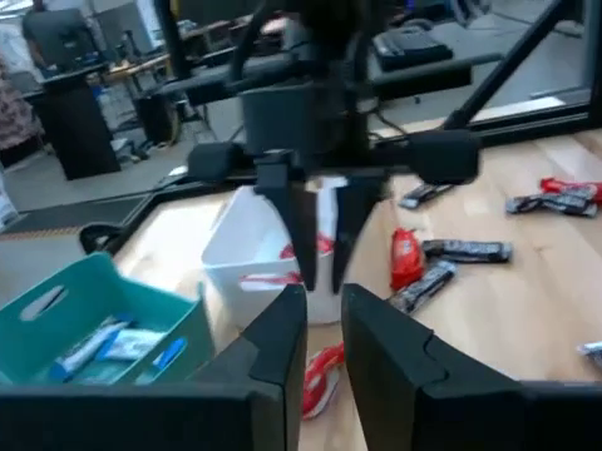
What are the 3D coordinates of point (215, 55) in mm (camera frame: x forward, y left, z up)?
(1115, 238, 469)

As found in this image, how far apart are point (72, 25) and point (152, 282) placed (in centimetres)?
410.0

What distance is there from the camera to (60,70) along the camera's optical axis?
364.6cm

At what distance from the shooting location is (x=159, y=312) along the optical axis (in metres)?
0.406

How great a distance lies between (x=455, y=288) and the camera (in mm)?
377

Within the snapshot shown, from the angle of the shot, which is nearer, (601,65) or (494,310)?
(494,310)

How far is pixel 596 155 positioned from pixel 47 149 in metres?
6.331

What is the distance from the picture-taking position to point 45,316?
401 mm

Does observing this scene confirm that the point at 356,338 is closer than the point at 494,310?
Yes

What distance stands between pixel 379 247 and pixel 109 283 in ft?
0.988

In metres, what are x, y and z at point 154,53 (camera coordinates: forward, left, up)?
(4.827, 1.763, 2.076)

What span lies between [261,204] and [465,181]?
0.329 metres

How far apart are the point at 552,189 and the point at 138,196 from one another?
3315 millimetres

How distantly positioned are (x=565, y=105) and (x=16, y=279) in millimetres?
2985

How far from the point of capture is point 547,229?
1.384 ft

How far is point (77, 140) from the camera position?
3.843 metres

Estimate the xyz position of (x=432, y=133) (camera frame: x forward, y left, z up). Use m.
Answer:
(0.233, -0.074, 0.052)

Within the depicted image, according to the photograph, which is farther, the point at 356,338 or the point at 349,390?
the point at 349,390

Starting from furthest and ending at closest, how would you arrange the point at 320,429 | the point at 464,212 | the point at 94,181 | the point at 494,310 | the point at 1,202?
the point at 94,181
the point at 1,202
the point at 464,212
the point at 494,310
the point at 320,429

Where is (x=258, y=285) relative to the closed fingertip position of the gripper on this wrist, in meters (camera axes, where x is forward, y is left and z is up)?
(0.245, 0.043, -0.032)

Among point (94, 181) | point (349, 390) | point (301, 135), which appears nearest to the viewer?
point (301, 135)

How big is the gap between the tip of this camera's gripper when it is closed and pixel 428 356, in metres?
0.045

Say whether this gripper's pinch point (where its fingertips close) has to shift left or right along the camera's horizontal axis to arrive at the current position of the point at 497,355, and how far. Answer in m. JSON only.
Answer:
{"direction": "right", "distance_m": 0.141}

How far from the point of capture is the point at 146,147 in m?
4.398

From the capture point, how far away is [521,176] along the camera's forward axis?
1.732ft

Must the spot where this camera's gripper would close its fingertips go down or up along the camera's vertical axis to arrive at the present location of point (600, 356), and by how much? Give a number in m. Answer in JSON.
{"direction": "down", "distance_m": 0.069}

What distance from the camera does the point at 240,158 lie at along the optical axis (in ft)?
0.894
